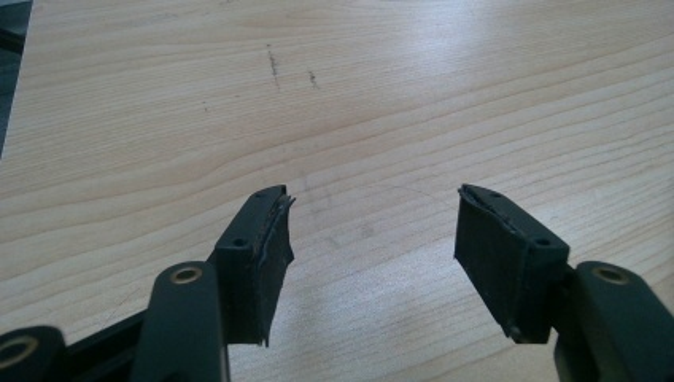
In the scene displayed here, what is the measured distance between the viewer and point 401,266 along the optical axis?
147mm

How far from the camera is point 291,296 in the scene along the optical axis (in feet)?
0.464

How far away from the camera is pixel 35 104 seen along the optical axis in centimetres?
19.7

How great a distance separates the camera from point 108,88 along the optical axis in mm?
202

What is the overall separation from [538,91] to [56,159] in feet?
0.868

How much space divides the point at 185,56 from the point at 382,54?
0.123 meters

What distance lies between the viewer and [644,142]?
0.582 ft

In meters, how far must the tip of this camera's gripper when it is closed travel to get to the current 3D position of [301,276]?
0.049

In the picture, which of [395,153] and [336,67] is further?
[336,67]

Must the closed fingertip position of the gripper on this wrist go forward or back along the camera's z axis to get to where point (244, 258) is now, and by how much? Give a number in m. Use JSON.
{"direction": "back", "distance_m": 0.043}

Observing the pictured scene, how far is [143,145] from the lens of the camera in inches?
7.12

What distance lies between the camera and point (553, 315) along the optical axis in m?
0.072

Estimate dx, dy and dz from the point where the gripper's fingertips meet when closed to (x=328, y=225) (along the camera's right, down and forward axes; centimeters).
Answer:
(-1.4, 0.8, 4.4)

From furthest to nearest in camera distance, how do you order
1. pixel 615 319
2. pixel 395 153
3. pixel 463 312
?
pixel 395 153
pixel 463 312
pixel 615 319

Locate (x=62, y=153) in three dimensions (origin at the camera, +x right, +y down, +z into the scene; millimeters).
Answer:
(-144, -20, 179)

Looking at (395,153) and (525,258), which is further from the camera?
(395,153)

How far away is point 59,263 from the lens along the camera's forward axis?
15.0 centimetres

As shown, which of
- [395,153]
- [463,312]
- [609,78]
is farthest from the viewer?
[609,78]

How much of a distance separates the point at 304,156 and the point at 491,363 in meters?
0.121

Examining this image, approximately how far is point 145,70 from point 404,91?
15.7cm

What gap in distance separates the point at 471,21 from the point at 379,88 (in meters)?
0.089

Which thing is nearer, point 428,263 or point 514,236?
point 514,236

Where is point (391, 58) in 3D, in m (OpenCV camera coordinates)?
(0.033, -0.082, 0.212)

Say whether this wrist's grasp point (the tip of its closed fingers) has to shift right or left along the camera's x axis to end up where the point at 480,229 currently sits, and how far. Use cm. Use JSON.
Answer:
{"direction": "right", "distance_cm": 2.7}

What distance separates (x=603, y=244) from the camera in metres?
0.150

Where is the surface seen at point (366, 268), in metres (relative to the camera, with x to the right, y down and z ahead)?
(0.012, 0.033, 0.147)

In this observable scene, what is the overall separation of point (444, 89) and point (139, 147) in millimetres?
170
